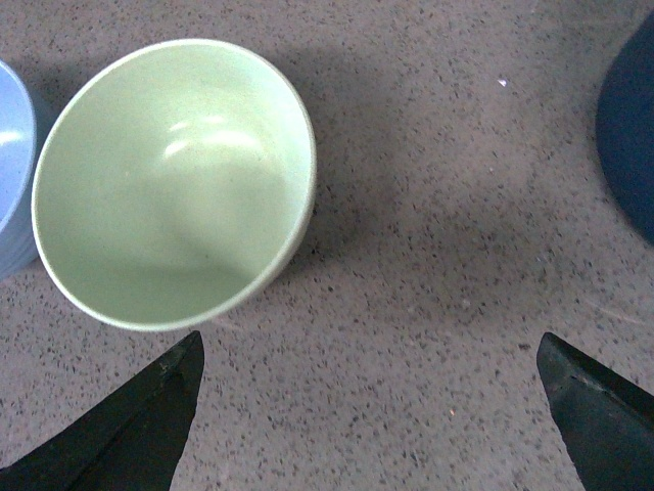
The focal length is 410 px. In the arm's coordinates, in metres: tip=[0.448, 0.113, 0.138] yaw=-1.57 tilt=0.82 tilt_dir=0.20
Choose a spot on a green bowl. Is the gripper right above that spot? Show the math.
Green bowl: pixel (175, 179)
Going straight down, the gripper lands at: (385, 353)
Offset right in the image: about -0.118 m
Offset up in the image: about 0.096 m
Image right, in the arm's axes = (cos(yaw), sin(yaw)) = (cos(-1.57), sin(-1.57)) = (0.001, -1.000)
Image up, in the arm's axes = (-sin(yaw), cos(yaw)) = (1.000, 0.001)
Move = offset right * image right + offset up * image up = -0.118 * (0.001, -1.000) + 0.096 * (1.000, 0.001) = (0.096, 0.118) m
Goal = tip + move = (0.448, 0.113) + (0.096, 0.118) = (0.544, 0.231) m
Length of the move = sqrt(0.096^2 + 0.118^2) = 0.152 m
Lined up (within 0.02 m)? 0.152 >= 0.02, so no
